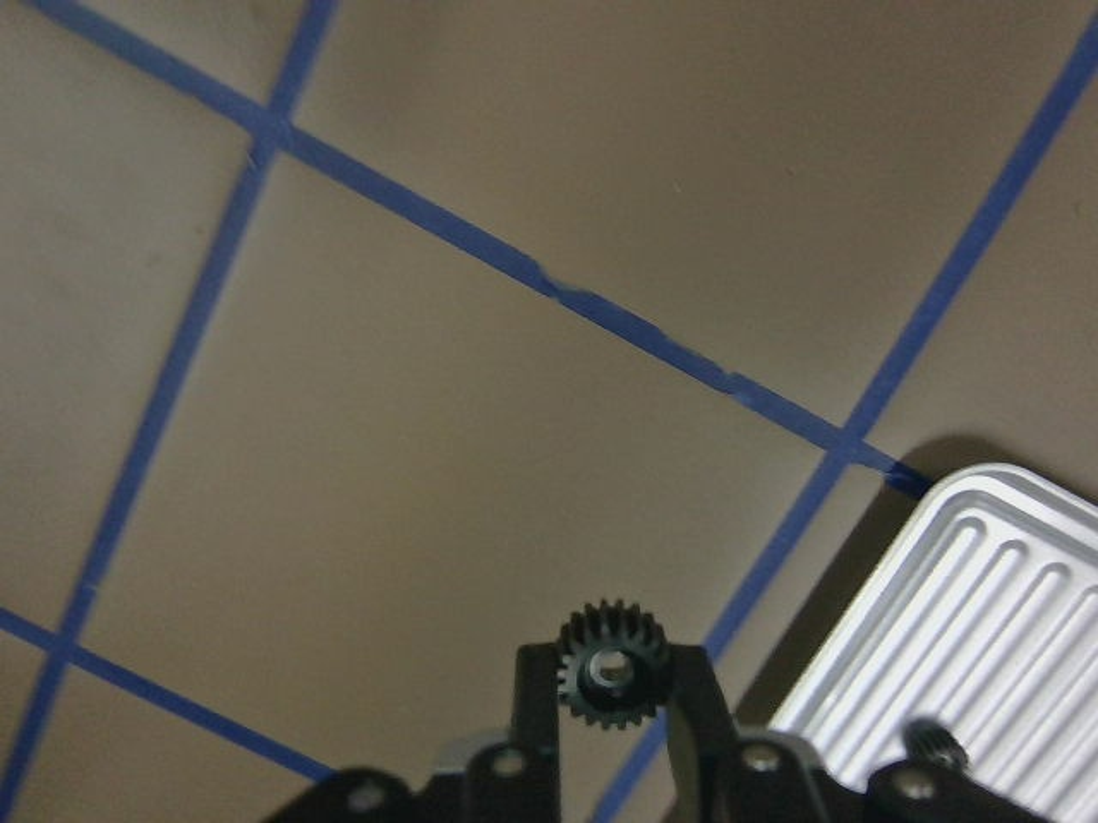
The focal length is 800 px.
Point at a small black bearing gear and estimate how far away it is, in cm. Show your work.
Location: (611, 647)
Opposite edges: (614, 604), (614, 724)
Apparent size = 724 - 604 = 120 px
Physical size: about 2.1 cm
Depth = focal length * physical size / apparent size = 800 * 2.1 / 120 = 14.0 cm
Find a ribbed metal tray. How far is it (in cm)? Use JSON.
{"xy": [970, 630], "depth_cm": 31.9}
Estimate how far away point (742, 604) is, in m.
0.324
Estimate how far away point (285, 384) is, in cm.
30.9
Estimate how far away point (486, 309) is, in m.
0.298
